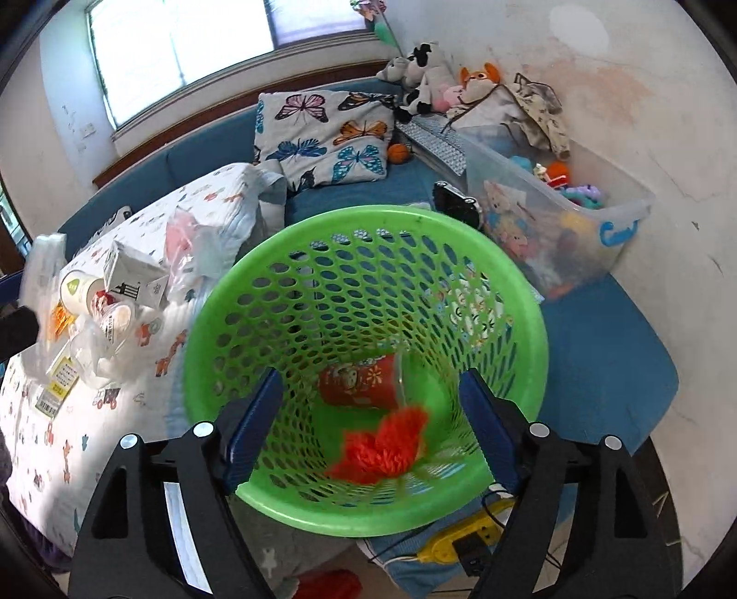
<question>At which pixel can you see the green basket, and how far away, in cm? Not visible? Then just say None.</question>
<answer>(363, 368), 35 centimetres</answer>
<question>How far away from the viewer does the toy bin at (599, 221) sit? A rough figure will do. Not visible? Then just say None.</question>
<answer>~33 centimetres</answer>
